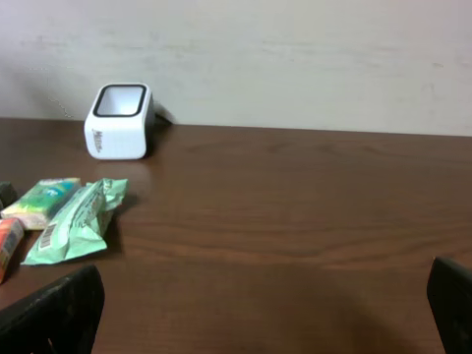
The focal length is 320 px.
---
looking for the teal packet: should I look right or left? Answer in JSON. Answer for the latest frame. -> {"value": "left"}
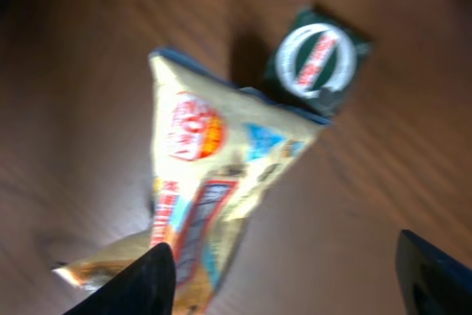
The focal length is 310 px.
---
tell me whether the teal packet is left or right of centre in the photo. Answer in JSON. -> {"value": "right"}
